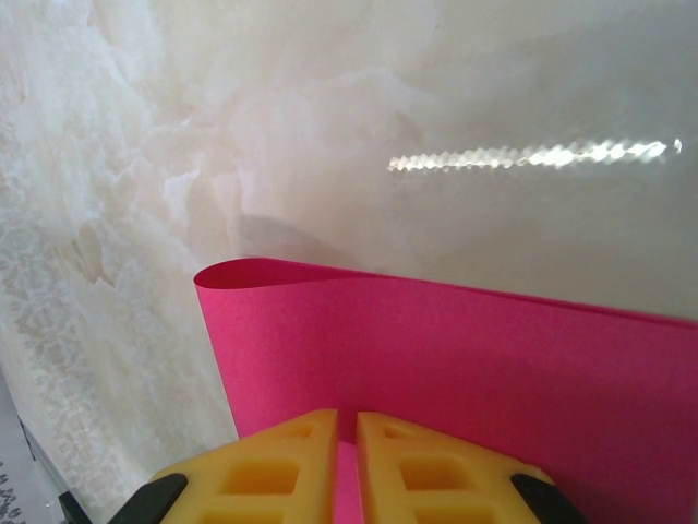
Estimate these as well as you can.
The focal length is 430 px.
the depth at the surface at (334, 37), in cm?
About 7.0 cm
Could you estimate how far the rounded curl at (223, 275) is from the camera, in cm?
About 10.1 cm
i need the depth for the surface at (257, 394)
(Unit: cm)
About 10.3 cm
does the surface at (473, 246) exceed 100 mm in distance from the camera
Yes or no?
No
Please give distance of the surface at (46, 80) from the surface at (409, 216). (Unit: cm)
About 16.9 cm
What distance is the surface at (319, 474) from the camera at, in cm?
About 6.4 cm
